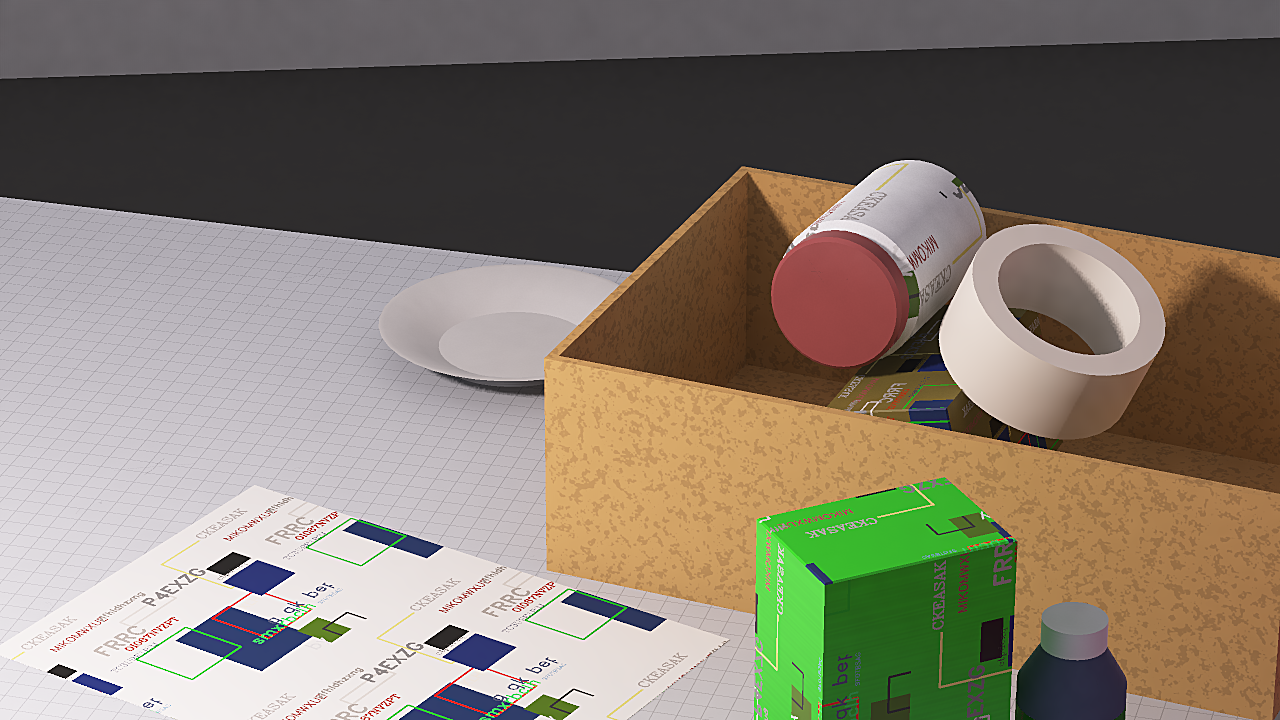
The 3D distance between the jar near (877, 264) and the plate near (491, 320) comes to 1 foot.
